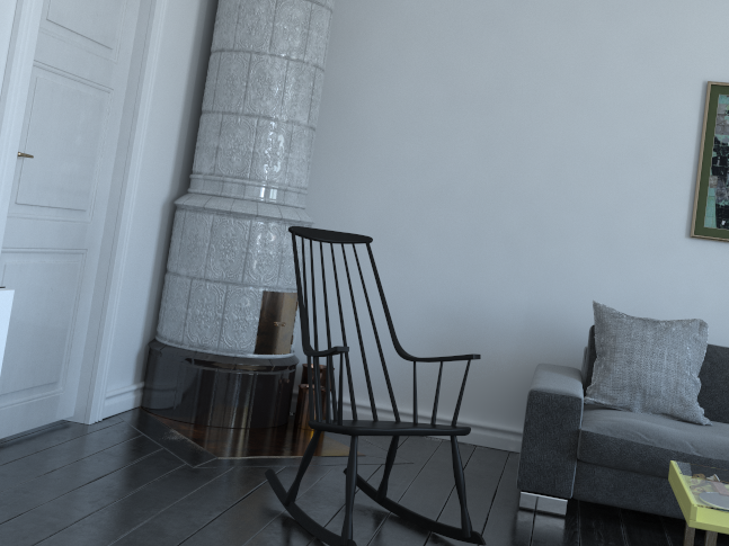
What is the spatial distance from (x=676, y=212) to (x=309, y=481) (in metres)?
2.35

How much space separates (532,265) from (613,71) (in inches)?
43.6

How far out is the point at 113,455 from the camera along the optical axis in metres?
4.09

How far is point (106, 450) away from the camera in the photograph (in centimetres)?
415

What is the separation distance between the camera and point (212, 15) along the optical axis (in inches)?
205

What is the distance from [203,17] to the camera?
16.7 feet

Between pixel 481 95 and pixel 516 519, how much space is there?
2.30 metres

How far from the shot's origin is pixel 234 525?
3415mm

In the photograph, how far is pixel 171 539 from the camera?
3.19m

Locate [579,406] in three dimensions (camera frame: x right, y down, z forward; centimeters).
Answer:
(86, 53, 404)

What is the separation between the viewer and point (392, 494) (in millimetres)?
4066

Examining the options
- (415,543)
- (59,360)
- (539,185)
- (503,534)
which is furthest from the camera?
(539,185)

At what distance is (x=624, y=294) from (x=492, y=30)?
1.56 meters

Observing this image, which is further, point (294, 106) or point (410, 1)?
point (410, 1)

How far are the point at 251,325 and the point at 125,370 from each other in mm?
641

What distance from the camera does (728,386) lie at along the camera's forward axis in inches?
181

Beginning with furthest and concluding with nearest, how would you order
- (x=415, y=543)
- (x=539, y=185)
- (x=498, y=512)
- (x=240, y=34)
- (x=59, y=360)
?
(x=539, y=185) → (x=240, y=34) → (x=59, y=360) → (x=498, y=512) → (x=415, y=543)

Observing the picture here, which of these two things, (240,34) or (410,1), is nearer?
(240,34)

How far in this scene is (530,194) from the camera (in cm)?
520

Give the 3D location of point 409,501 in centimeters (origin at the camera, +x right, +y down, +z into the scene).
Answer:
(18, 88, 400)

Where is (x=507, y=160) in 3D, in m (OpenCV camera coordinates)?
(0.76, -0.60, 5.23)

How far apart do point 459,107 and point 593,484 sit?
216cm

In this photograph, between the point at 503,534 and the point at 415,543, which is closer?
the point at 415,543
